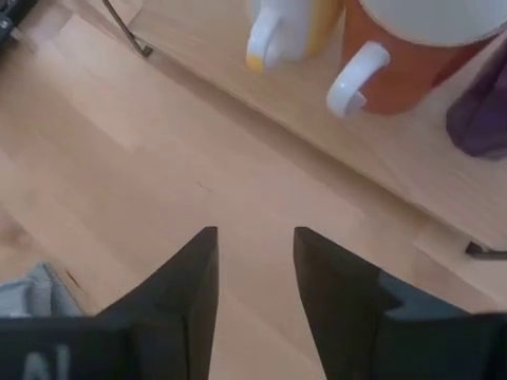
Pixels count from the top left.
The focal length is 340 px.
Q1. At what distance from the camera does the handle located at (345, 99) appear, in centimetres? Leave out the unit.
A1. 21.4

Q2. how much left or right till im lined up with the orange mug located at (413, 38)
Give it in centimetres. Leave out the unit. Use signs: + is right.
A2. 9.2

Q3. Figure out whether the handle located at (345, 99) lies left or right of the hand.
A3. right

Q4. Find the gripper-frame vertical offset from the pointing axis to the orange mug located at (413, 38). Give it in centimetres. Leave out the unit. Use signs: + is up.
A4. 6.9

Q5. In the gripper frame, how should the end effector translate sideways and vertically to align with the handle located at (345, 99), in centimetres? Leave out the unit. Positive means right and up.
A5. [6.5, 3.4]

